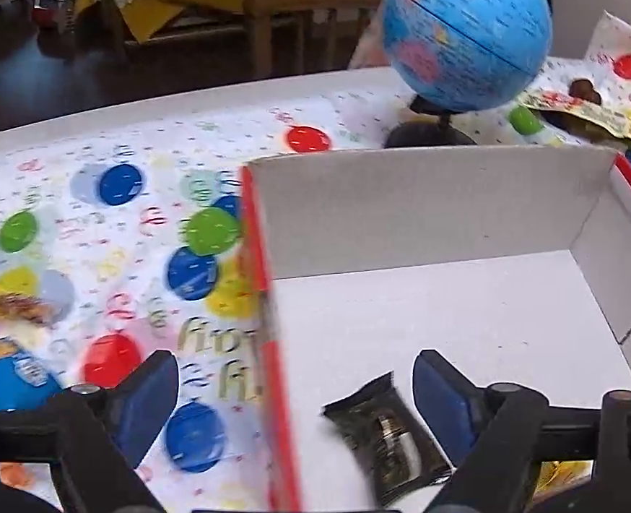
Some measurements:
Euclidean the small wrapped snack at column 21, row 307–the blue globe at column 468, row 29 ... 35.9 cm
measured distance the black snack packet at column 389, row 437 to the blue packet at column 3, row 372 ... 22.2 cm
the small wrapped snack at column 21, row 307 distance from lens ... 33.1 cm
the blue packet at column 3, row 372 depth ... 27.1 cm
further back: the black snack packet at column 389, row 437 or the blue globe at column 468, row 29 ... the blue globe
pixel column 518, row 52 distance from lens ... 34.1 cm
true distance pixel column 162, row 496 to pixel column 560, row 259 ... 34.6 cm
